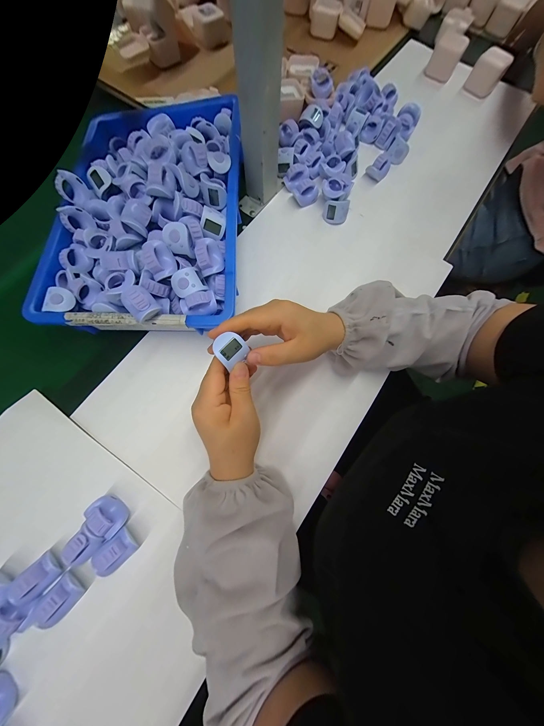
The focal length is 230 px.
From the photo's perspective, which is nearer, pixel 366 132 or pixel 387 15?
pixel 366 132

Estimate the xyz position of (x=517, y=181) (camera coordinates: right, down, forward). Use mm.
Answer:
(543, -401, 507)

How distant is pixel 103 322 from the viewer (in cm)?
26.4

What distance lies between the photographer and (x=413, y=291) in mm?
862

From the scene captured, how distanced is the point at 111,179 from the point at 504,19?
1.019 metres

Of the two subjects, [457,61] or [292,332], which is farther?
[457,61]

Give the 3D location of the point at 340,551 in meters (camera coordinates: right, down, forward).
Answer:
(0.113, 0.310, 0.378)

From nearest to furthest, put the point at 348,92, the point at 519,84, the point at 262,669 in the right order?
1. the point at 262,669
2. the point at 348,92
3. the point at 519,84

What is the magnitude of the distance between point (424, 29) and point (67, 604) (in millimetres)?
1266

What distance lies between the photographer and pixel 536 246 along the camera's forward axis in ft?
1.690

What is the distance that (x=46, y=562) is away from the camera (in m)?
0.240

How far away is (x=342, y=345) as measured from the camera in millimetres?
262

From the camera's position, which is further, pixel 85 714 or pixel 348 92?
pixel 348 92

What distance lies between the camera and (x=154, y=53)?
0.444m

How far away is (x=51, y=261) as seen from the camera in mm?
293

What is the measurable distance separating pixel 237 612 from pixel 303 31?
101.5 cm

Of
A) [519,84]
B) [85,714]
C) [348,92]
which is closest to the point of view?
[85,714]

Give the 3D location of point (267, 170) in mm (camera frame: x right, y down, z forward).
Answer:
(-6, -293, 350)

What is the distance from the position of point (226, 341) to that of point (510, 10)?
106.1 cm

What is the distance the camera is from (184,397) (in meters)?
0.385

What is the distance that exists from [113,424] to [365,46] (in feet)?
3.284

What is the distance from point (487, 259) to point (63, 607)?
966 mm

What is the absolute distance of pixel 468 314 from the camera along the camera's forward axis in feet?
0.872
